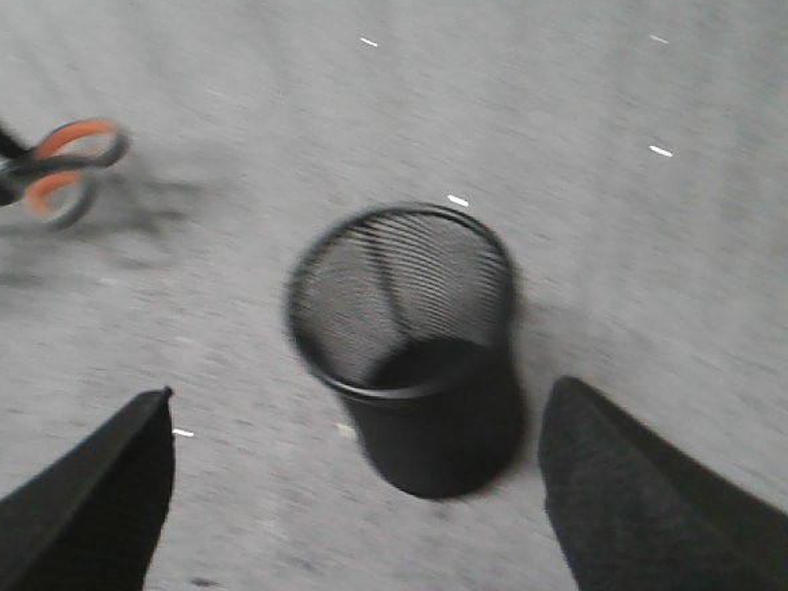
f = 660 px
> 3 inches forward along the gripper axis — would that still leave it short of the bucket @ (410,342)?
yes
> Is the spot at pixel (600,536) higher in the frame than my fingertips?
no
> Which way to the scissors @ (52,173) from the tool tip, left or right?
left
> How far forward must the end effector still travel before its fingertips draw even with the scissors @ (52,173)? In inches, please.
11.4
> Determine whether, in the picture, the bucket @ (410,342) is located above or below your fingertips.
above
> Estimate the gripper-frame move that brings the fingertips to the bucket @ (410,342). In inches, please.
right 1.1, then down 3.4, then forward 7.6
